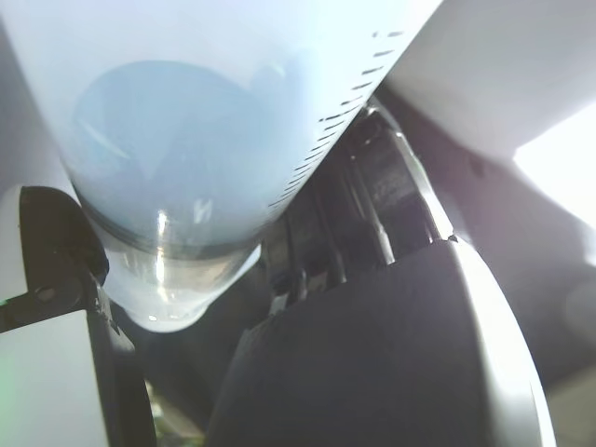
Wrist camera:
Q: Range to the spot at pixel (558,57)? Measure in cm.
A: 39.4 centimetres
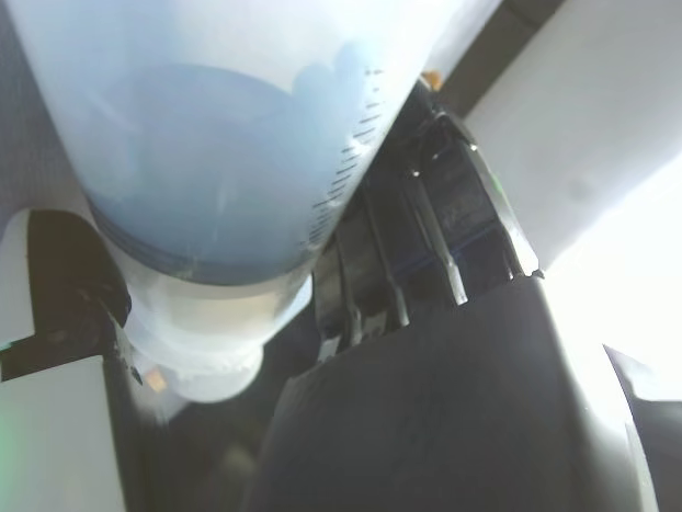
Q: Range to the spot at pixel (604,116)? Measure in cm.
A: 45.6 centimetres
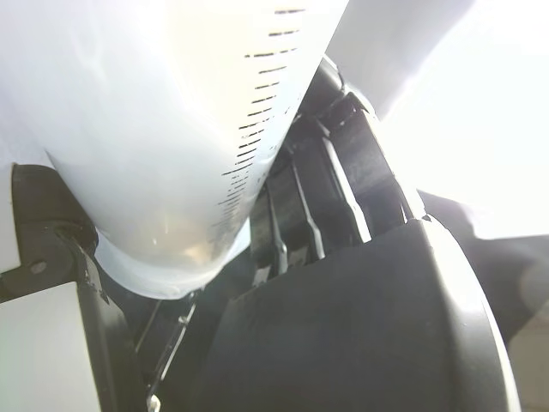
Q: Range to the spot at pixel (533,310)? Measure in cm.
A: 62.7 centimetres
